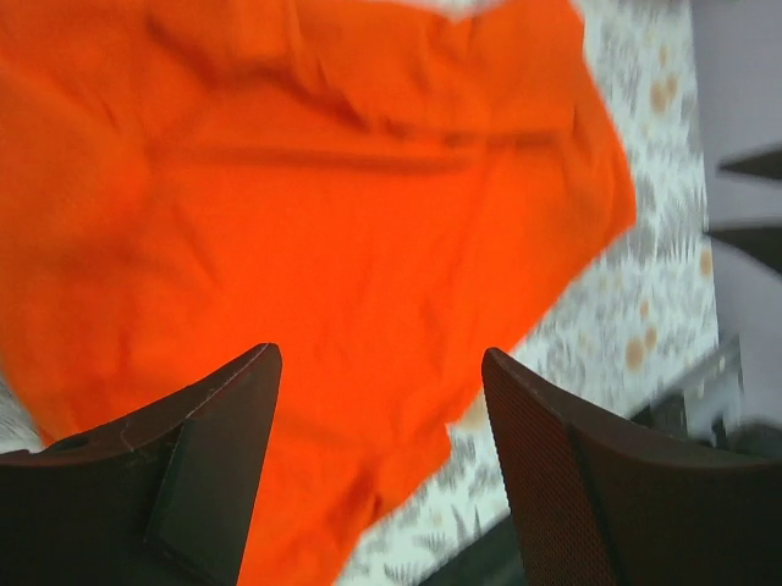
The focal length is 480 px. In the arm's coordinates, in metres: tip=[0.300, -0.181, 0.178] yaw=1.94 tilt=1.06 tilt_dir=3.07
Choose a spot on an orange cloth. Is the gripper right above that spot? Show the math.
Orange cloth: pixel (364, 186)
Going straight down, the gripper lands at: (218, 336)
Error right in the picture ≈ 0.094 m
Error up in the picture ≈ 0.099 m
Picture right, in the arm's axes = (cos(yaw), sin(yaw)) = (cos(1.94), sin(1.94)) = (-0.361, 0.933)
Picture up, in the arm's axes = (-sin(yaw), cos(yaw)) = (-0.933, -0.361)
Move = error right * picture right + error up * picture up = 0.094 * (-0.361, 0.933) + 0.099 * (-0.933, -0.361) = (-0.126, 0.052) m
New position = tip + move = (0.300, -0.181) + (-0.126, 0.052) = (0.174, -0.129) m
Distance to move = sqrt((-0.126)^2 + 0.052^2) = 0.136 m
Lined up (within 0.02 m)? 0.136 >= 0.02, so no
